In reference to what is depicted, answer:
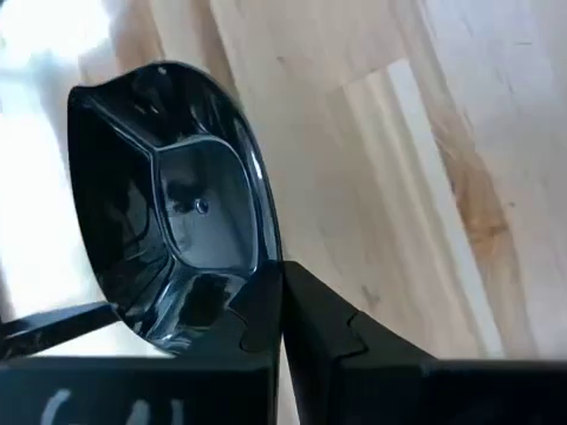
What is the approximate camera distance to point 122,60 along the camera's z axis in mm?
258

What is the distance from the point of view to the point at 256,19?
20.4 centimetres

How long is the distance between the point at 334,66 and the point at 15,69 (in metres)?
0.308

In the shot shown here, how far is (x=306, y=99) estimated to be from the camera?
197 millimetres

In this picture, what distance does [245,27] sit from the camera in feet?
0.682

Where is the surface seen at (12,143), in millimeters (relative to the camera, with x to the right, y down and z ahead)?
(-263, -67, 348)

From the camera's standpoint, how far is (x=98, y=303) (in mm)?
289

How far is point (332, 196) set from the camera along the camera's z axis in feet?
0.646

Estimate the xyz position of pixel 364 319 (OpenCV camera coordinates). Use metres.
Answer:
(0.015, 0.020, 0.073)

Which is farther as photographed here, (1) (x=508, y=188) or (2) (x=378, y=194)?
(2) (x=378, y=194)

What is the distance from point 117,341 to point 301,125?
0.777ft

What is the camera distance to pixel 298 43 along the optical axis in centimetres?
19.4

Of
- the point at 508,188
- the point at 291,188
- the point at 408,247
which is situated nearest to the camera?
the point at 508,188

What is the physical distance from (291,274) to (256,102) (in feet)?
0.455

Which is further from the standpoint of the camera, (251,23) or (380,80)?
(251,23)

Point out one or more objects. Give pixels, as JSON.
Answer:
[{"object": "glossy black dish", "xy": [175, 207]}]

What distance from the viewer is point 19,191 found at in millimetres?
353

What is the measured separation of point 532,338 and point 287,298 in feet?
0.426
